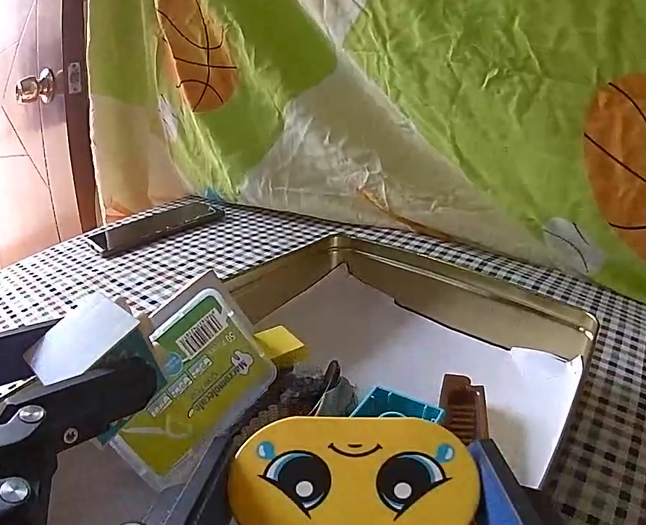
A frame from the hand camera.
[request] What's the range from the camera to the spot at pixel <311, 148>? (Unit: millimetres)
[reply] I'd estimate 475 mm.
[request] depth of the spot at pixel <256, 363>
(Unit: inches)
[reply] The camera is 7.5 in from the spot at pixel <256, 363>.
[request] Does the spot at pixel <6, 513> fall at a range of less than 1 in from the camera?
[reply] no
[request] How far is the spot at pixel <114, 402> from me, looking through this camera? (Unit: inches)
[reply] I'd say 4.7 in.
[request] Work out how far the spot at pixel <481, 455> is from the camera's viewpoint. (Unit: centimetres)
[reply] Approximately 9.8 cm.
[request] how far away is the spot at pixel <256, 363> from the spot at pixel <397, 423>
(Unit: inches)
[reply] Estimated: 3.8 in.
